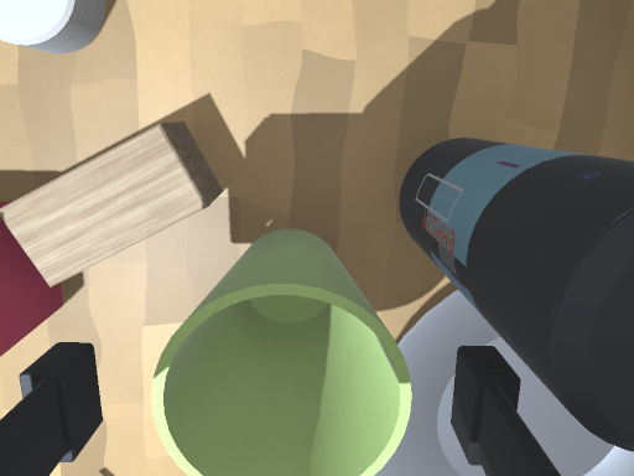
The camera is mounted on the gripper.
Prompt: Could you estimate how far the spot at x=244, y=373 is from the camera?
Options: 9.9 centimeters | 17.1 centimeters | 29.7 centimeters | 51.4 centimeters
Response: 17.1 centimeters

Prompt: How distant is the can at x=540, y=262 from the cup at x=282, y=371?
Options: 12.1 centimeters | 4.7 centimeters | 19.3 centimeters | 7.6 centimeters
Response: 12.1 centimeters

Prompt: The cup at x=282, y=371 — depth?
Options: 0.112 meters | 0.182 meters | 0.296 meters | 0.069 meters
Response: 0.182 meters

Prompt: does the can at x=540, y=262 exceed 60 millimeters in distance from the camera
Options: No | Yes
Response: Yes

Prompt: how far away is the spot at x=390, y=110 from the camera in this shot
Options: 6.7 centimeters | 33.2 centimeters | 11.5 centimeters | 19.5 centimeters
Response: 19.5 centimeters

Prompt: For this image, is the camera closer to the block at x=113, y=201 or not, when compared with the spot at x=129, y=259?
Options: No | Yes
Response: Yes

